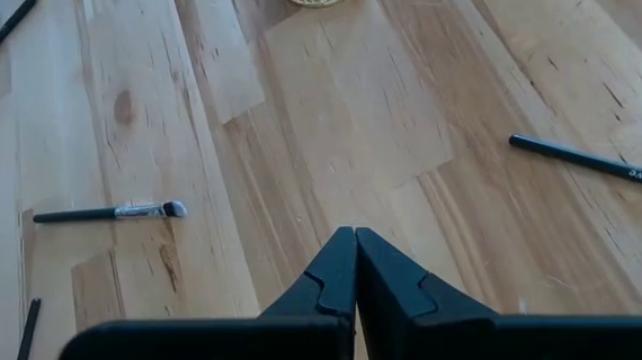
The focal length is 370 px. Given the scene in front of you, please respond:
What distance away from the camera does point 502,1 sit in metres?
0.198

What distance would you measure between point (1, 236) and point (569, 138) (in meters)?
0.394

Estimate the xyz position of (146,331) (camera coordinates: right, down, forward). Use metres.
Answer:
(-0.017, 0.014, 0.035)

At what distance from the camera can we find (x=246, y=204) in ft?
0.726

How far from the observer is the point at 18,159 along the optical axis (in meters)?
0.308

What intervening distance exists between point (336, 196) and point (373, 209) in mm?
22

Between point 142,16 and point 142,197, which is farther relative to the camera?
point 142,16

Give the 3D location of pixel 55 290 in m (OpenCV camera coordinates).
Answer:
(-0.186, 0.078, 0.257)

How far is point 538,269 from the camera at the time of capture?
0.531 ft

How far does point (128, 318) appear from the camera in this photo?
23.0 centimetres

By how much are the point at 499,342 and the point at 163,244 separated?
0.232 metres

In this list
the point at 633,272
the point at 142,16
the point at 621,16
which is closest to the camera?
the point at 633,272

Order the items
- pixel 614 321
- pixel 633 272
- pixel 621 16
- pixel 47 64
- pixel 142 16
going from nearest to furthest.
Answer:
pixel 614 321 → pixel 633 272 → pixel 621 16 → pixel 142 16 → pixel 47 64

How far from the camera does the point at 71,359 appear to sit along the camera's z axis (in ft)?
0.118

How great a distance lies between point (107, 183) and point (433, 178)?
0.740ft

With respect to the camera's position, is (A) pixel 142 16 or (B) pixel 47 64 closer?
(A) pixel 142 16

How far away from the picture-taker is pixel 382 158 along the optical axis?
19.9cm

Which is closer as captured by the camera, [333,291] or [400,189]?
[333,291]

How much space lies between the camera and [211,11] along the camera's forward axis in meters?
0.273

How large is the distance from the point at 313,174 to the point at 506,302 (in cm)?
11.5

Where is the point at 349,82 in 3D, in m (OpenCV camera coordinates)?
(0.017, -0.058, 0.218)

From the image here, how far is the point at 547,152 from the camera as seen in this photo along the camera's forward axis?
171 mm

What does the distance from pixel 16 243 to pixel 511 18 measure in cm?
37.4
